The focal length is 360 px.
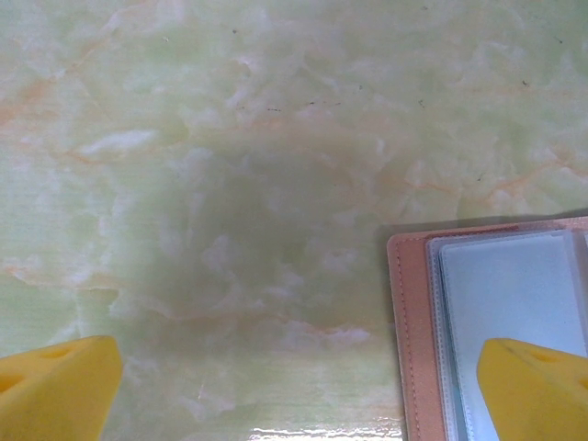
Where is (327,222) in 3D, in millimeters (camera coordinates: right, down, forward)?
(14, 1, 154)

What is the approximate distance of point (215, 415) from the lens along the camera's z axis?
0.141 meters

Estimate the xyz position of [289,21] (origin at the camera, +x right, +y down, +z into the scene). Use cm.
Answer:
(-0.2, -9.0, 16.3)

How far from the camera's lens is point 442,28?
6.70 inches

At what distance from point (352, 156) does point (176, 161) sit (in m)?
0.075

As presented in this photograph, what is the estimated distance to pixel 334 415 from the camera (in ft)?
0.475

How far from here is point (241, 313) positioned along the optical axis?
0.480ft

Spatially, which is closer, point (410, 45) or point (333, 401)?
point (333, 401)

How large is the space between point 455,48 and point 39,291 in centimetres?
21.0

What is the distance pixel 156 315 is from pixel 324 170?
9.1 centimetres

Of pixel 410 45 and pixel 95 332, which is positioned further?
pixel 410 45

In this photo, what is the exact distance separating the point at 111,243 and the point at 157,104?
61 mm

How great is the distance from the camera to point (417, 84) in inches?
6.51

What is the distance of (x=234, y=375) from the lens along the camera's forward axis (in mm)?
143

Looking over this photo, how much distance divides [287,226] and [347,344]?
5.5 cm

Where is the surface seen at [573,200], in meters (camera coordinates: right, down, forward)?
(0.130, -0.009, 0.166)

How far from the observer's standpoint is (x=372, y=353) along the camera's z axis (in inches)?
5.87

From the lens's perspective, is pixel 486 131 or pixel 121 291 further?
pixel 486 131

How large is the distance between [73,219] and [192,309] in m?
0.060

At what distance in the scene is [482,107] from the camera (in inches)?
6.57

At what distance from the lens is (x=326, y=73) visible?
162 millimetres
